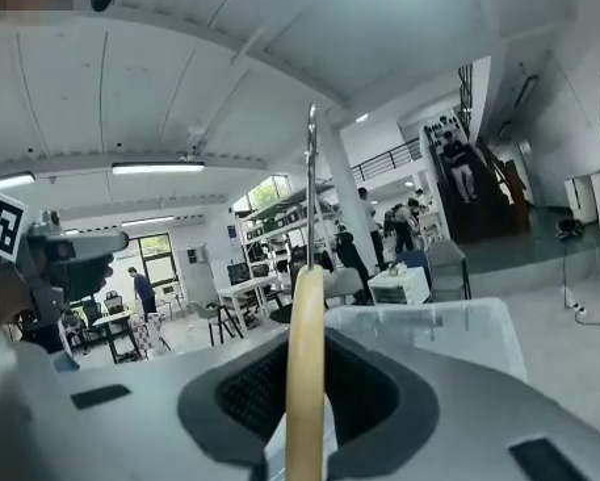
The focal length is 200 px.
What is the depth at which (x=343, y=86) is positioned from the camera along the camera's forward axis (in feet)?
6.47

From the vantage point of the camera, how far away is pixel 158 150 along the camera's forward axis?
2253 mm

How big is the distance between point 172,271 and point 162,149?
4.25 metres

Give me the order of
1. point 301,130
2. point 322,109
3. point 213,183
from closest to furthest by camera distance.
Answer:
point 322,109 < point 301,130 < point 213,183

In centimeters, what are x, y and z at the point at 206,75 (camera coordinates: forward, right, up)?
(140.6, -87.8, 149.8)

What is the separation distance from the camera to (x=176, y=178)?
3168 mm

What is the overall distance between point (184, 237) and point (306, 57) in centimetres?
546.9

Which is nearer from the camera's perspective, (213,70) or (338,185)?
(213,70)

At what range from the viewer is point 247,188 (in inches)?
164.90

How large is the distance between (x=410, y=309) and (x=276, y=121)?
2.78 m

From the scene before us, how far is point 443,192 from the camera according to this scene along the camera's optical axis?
3235 millimetres

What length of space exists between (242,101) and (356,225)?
2.04 meters

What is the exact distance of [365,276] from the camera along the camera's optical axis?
7.596ft

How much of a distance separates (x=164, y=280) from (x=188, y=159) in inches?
165.10

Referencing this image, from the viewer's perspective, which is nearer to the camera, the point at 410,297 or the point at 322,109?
the point at 410,297

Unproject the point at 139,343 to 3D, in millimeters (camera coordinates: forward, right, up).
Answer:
(2353, -2409, -1551)

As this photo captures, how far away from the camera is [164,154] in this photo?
236.8 cm

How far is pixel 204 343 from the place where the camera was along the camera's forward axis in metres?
2.81

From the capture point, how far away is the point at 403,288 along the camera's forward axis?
1.35 meters

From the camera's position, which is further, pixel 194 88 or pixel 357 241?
pixel 357 241

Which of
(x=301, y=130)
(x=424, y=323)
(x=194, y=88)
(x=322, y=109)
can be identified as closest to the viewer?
(x=424, y=323)

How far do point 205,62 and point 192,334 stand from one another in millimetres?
4075

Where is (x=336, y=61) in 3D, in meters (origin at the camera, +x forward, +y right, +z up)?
(1.565, 0.352, 1.824)
